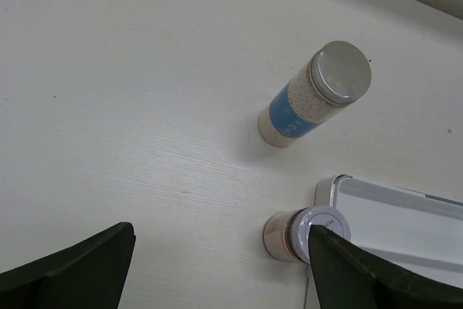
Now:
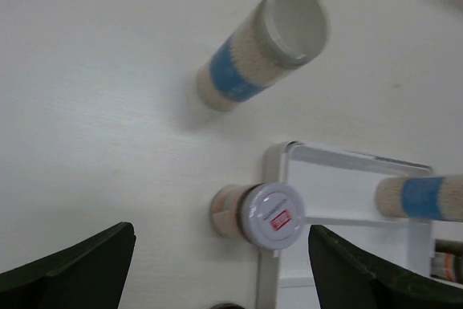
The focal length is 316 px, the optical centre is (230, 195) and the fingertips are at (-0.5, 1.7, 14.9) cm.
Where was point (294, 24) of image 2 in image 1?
[342, 71]
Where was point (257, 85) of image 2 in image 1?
[309, 122]
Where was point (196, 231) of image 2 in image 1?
[248, 251]
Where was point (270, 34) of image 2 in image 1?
[322, 78]
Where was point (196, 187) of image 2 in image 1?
[251, 211]
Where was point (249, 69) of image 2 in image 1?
[303, 108]
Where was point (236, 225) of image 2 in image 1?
[286, 242]
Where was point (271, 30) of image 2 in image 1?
[323, 75]
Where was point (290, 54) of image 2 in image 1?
[339, 94]
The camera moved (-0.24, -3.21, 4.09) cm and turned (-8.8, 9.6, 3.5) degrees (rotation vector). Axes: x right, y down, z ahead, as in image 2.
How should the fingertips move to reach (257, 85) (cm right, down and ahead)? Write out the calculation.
Match in image 1: (309, 122)
Lens distortion: small
Corrected for the turn = (309, 122) rotated by (8.8, -9.6, -3.5) degrees = (251, 68)
Disparity in y = 68 − 85 = -17 px
Pixels from centre = 68 − 195 = -127 px
Depth = (focal length × move down − pixels from centre × move ahead) ÷ disparity = (316 × (-3.21) − (-127) × 4.09) ÷ (-17) = (-1014.36 − (-519.43)) ÷ (-17) = -494.93 ÷ (-17) = 29.1 cm
Right of the camera = (x − centre x) × depth ÷ focal length = (257 − 230) × 29.1 ÷ 316 = 2.5 cm
Down from the camera = (y − centre y) × depth ÷ focal length = (85 − 195) × 29.1 ÷ 316 = -10.1 cm
Offset = (right, down, depth) − fingertips = (2.5, -10.1, 29.1) − (-0.5, 1.7, 14.9) = (3.0, -11.8, 14.2) cm
Is that point where the fingertips would close? no
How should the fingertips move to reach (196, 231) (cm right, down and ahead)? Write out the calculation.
Match in image 1: (248, 251)
Lens distortion: small
Corrected for the turn = (248, 251) rotated by (8.8, -9.6, -3.5) degrees = (197, 202)
Disparity in y = 202 − 231 = -29 px
Pixels from centre = 202 − 195 = 7 px
Depth = (focal length × move down − pixels from centre × move ahead) ÷ disparity = (316 × (-3.21) − 7 × 4.09) ÷ (-29) = (-1014.36 − 28.63) ÷ (-29) = -1042.99 ÷ (-29) = 36.0 cm
Right of the camera = (x − centre x) × depth ÷ focal length = (196 − 230) × 36.0 ÷ 316 = -3.9 cm
Down from the camera = (y − centre y) × depth ÷ focal length = (231 − 195) × 36.0 ÷ 316 = 4.1 cm
Offset = (right, down, depth) − fingertips = (-3.9, 4.1, 36.0) − (-0.5, 1.7, 14.9) = (-3.4, 2.4, 21.1) cm
Is that point where the fingertips would close? no
